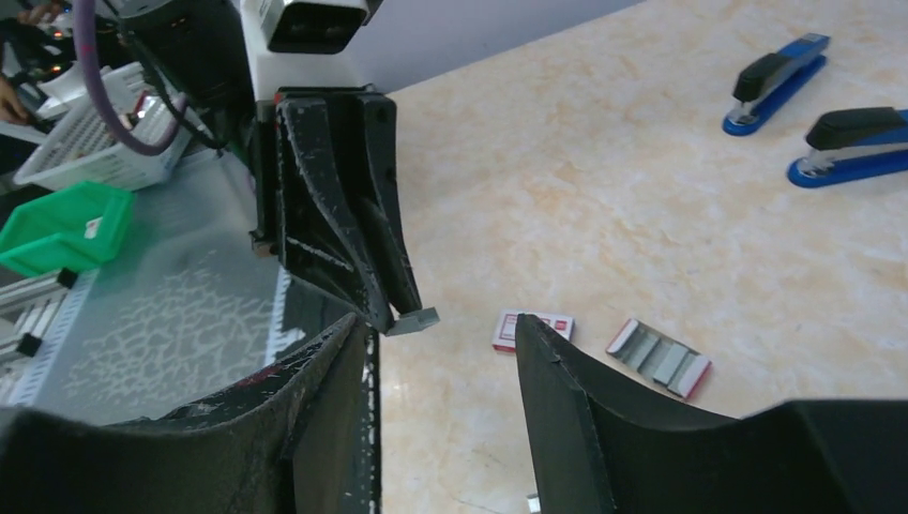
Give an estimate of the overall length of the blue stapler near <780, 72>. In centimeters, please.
Roughly 14.1 centimeters
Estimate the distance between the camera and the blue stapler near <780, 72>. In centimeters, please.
Roughly 47.0 centimeters
